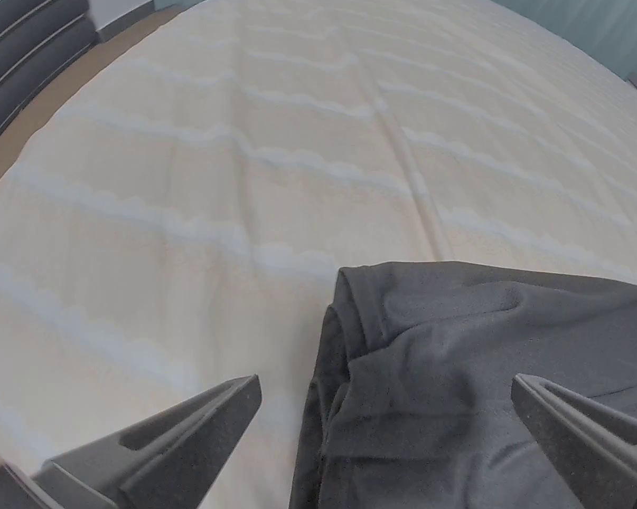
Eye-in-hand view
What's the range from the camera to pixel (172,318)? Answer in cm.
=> About 14.3 cm
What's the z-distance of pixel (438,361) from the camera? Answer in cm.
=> About 12.4 cm
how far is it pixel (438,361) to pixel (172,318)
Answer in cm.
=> About 14.0 cm
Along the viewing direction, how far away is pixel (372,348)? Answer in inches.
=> About 5.1 in
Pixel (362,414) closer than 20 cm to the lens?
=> Yep
